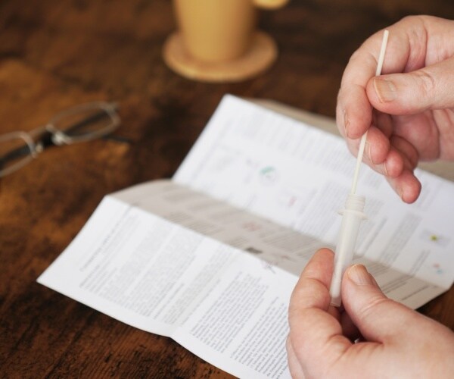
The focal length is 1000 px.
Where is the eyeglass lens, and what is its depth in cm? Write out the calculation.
Pixel: (82, 121)
Edges: (52, 124), (111, 119)
Apparent size = sqrt((111 - 52)**2 + (124 - 119)**2) = 59 px
Real size ~ 4.7 cm
Distance from the camera = focal length * real size / apparent size = 1000 * 4.7 / 59 = 79.7 cm
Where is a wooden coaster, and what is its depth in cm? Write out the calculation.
Pixel: (225, 68)
Edges: (166, 62), (275, 57)
Apparent size = sqrt((275 - 166)**2 + (62 - 57)**2) = 109 px
Real size ~ 9.5 cm
Distance from the camera = focal length * real size / apparent size = 1000 * 9.5 / 109 = 87.2 cm
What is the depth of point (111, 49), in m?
0.90
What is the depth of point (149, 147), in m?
0.77
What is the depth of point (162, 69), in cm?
87.1
